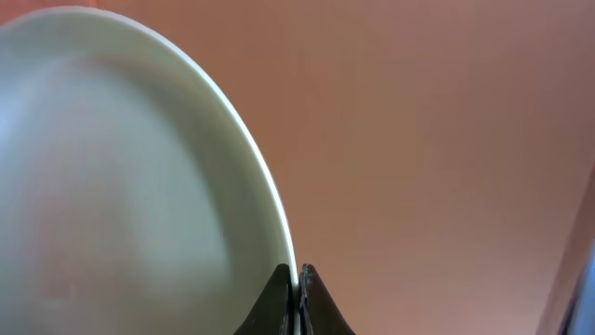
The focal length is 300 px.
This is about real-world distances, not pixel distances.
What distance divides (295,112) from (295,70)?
5.3 cm

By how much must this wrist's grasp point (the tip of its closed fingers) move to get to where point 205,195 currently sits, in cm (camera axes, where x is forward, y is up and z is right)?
(3.3, 2.2, -3.7)

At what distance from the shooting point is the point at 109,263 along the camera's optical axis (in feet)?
0.478

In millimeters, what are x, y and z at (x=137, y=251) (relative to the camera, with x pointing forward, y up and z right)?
(141, -40, -74)

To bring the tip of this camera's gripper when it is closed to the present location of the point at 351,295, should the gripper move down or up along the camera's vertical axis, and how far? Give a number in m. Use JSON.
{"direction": "down", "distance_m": 0.145}

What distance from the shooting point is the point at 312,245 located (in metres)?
0.419

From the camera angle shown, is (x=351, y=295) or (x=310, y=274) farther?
(x=351, y=295)

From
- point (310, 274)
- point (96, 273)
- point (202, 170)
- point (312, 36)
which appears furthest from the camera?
point (312, 36)

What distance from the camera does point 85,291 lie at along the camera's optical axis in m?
0.150

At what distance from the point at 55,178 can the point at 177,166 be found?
2.83 inches

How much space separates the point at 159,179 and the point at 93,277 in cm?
6.6

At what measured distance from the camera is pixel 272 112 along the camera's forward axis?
1.311 feet

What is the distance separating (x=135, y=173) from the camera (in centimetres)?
13.6

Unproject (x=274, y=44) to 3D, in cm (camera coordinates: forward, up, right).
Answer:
(38.5, 15.6, -2.6)

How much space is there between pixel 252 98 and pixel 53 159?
27.4 centimetres

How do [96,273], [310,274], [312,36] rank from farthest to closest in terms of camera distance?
[312,36] > [96,273] > [310,274]

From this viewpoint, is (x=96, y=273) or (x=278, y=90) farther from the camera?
(x=278, y=90)

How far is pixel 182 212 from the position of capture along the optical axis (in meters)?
0.132

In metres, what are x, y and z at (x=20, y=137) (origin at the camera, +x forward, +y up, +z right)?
(0.151, 0.015, -0.138)

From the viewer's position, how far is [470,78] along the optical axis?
0.364 metres

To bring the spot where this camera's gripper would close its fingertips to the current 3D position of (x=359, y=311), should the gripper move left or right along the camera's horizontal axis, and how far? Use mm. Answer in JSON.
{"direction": "right", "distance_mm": 91}

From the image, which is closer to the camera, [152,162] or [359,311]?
[152,162]

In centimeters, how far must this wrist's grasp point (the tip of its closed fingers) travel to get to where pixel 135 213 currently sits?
8.6

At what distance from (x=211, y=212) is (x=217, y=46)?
0.327m

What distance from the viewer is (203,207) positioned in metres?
0.129

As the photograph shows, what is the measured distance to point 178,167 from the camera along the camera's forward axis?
13.0cm
